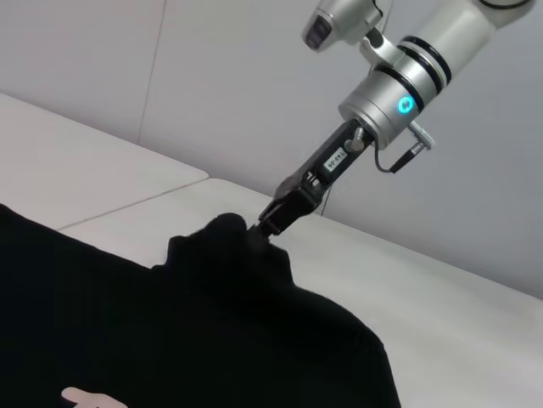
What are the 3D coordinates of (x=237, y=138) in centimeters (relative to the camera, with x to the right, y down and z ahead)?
(-4.6, -11.4, 85.9)

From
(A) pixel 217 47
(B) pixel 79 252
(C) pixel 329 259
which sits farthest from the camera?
(A) pixel 217 47

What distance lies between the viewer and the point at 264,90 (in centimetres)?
82.7

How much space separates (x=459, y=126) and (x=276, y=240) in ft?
1.049

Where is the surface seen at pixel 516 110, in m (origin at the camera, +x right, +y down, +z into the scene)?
(0.347, -0.134, 0.724)

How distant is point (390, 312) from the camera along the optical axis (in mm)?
571

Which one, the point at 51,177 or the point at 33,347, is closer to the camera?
the point at 33,347

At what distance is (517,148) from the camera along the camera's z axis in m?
0.734

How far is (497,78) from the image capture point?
722mm

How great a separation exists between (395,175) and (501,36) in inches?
9.27

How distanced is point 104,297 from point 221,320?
0.323ft

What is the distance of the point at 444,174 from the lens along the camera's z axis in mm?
772

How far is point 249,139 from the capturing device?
2.802ft

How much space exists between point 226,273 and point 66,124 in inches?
22.37

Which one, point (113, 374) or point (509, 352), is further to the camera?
point (509, 352)

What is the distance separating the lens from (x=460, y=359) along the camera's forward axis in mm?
514

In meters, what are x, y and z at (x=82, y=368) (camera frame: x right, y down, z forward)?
(-0.123, 0.109, 0.350)

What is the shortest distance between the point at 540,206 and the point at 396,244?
0.207m

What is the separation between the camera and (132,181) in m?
0.736

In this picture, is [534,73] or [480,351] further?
[534,73]

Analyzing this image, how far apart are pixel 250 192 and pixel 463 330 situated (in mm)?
394

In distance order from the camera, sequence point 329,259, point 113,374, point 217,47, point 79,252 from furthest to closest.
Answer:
point 217,47, point 329,259, point 79,252, point 113,374

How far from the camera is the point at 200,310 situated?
1.470 ft
